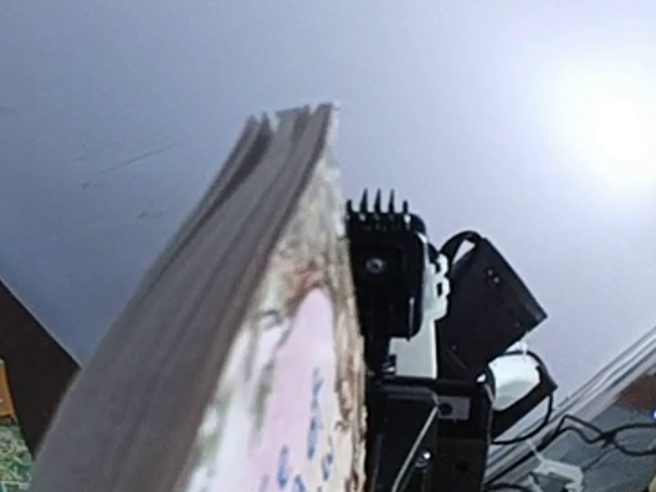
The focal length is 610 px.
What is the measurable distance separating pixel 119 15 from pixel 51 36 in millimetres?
87

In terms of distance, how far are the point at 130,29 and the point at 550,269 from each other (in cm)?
56.2

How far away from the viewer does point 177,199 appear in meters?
0.673

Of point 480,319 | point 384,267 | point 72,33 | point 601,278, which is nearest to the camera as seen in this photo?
point 384,267

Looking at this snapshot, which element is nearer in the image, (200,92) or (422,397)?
(422,397)

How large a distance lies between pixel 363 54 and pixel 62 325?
484 millimetres

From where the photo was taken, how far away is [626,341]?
726mm

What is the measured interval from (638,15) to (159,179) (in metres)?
0.605

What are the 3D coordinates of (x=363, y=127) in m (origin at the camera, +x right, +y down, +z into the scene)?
(0.040, -0.131, 0.663)

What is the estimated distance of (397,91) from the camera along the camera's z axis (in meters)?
0.656

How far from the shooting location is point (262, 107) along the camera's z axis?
2.148 ft

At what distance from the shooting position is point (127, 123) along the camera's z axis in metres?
0.652

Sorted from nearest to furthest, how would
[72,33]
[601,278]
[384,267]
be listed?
1. [384,267]
2. [72,33]
3. [601,278]

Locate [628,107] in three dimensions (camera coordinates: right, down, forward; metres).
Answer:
(0.363, -0.168, 0.663)

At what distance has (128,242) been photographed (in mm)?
682

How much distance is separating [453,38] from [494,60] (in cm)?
5.3

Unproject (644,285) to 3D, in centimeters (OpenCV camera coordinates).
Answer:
(40.8, 4.6, 71.1)

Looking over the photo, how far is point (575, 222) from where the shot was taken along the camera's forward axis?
693 mm

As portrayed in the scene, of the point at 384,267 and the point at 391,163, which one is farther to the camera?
the point at 391,163

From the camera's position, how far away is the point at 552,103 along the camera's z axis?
0.662 m

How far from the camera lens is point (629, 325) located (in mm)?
722

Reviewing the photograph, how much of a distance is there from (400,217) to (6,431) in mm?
397

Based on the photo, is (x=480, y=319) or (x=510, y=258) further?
(x=510, y=258)
